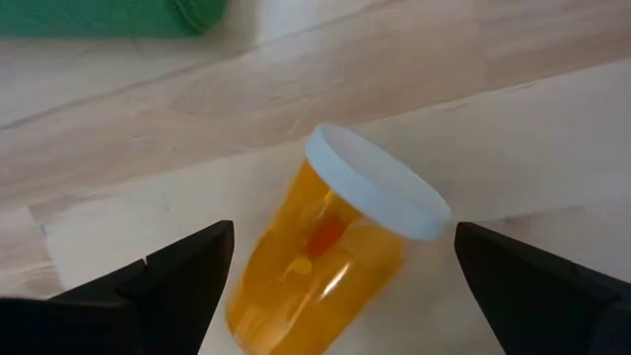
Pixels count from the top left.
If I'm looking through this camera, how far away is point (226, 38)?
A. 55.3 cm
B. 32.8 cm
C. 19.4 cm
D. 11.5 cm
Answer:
D
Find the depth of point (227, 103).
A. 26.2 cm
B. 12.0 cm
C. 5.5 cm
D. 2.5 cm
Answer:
B
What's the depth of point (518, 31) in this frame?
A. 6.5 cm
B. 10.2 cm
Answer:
B
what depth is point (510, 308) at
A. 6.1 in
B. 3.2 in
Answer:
B
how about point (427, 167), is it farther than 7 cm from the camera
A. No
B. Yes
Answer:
B
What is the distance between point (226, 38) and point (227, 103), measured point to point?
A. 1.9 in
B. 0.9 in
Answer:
B
